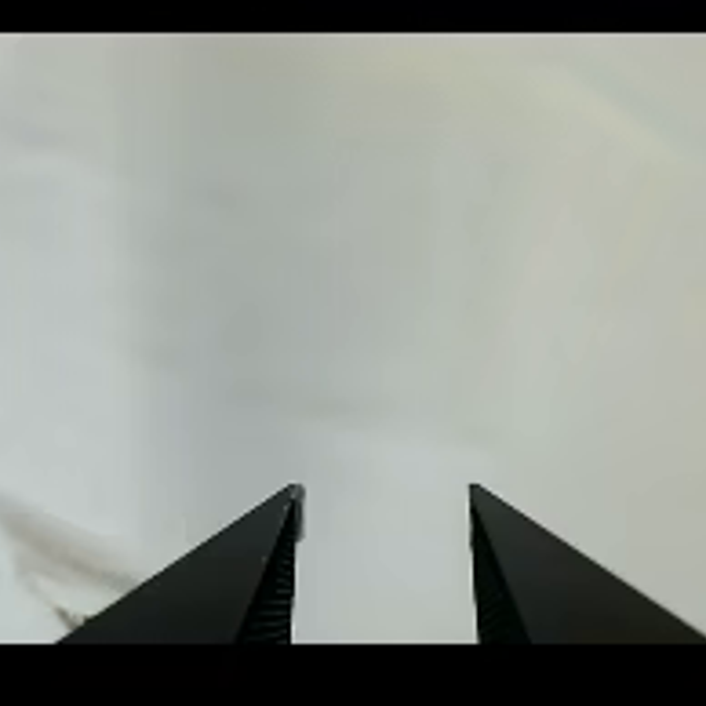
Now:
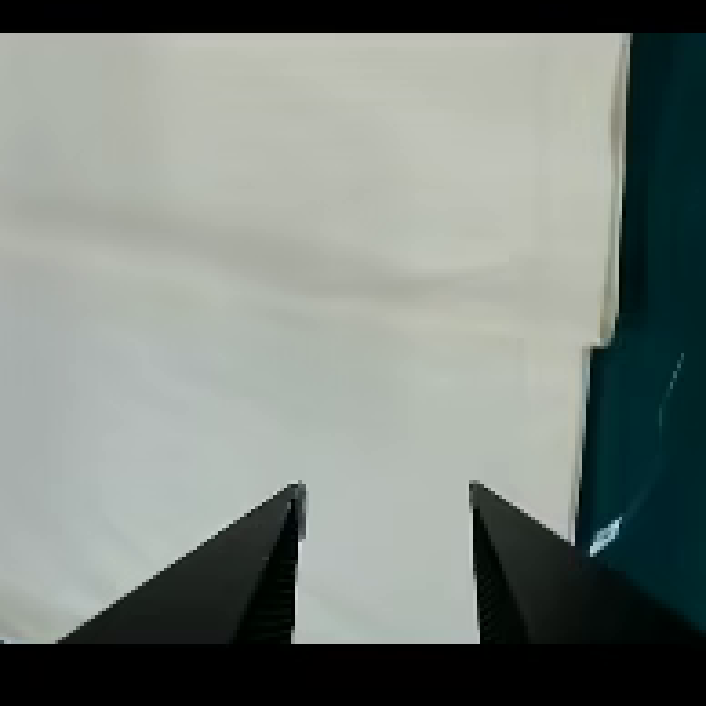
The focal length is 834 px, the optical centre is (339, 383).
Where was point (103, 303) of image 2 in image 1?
[354, 395]
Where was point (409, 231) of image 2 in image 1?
[700, 399]
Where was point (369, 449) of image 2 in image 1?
hidden
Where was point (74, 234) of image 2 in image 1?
[339, 325]
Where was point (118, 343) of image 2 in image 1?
[361, 435]
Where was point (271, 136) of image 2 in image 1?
[566, 275]
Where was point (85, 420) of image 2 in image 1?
[313, 497]
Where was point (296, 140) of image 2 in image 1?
[593, 284]
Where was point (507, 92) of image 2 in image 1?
out of view
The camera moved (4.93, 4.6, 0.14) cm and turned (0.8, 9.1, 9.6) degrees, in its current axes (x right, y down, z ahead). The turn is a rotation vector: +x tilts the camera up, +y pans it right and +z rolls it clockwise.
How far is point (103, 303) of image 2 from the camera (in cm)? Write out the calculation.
Same point in image 1: (354, 395)
Lens distortion: small
Corrected for the turn = (354, 395) rotated by (-0.8, -9.1, -9.6) degrees = (224, 415)
Shift in x = 224 - 103 = 121 px
Pixels from centre = 224 - 339 = -115 px
Depth = (focal length * move right - pixels from centre * move ahead) / shift = (834 * 4.93 - (-115) * 0.14) / 121 = (4111.62 - (-16.1)) / 121 = 4127.72 / 121 = 34.1 cm
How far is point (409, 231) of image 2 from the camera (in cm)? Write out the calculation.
Same point in image 1: (700, 399)
Lens distortion: small
Corrected for the turn = (700, 399) rotated by (-0.8, -9.1, -9.6) degrees = (551, 363)
Shift in x = 551 - 409 = 142 px
Pixels from centre = 551 - 339 = 212 px
Depth = (focal length * move right - pixels from centre * move ahead) / shift = (834 * 4.93 - 212 * 0.14) / 142 = (4111.62 - 29.68) / 142 = 4081.94 / 142 = 28.7 cm
